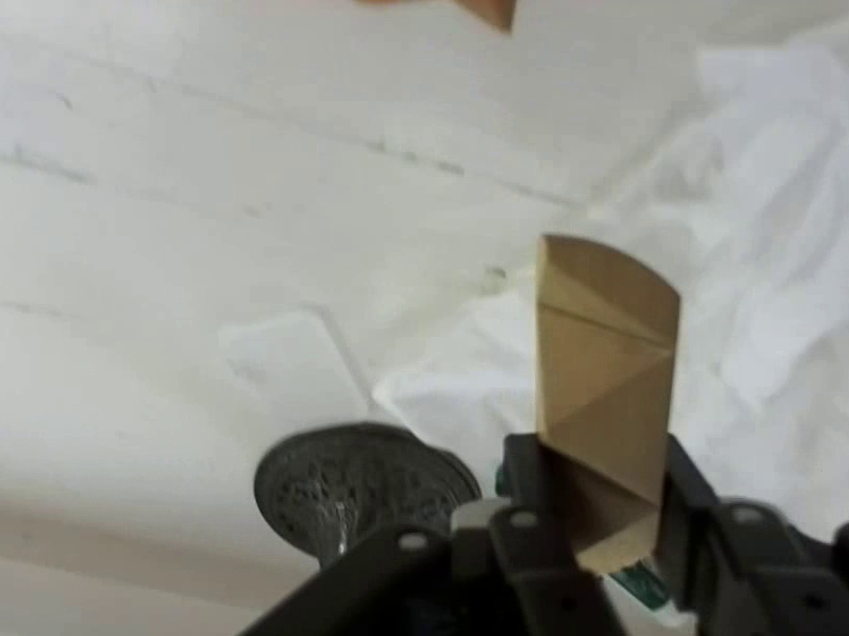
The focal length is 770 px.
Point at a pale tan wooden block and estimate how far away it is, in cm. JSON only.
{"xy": [609, 359], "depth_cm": 14.7}
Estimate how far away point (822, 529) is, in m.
0.307
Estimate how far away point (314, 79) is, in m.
0.200
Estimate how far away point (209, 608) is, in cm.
38.3
